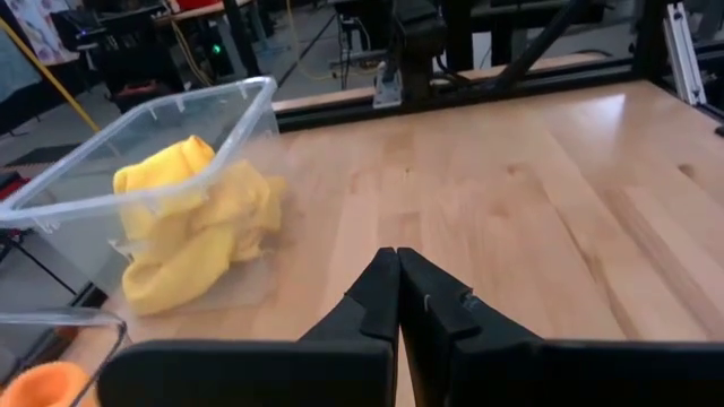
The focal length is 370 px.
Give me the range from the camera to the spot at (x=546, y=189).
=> Estimated at 410 millimetres.
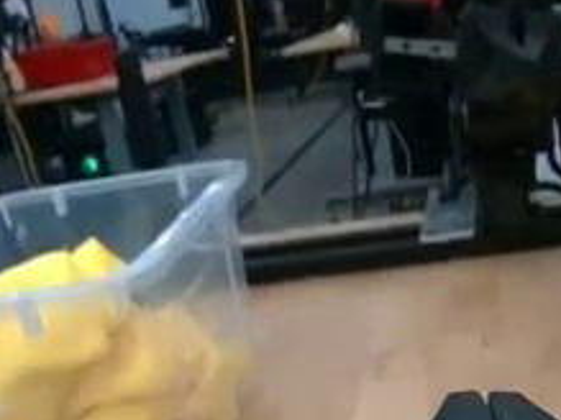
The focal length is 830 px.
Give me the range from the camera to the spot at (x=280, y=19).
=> Estimated at 5479 millimetres.
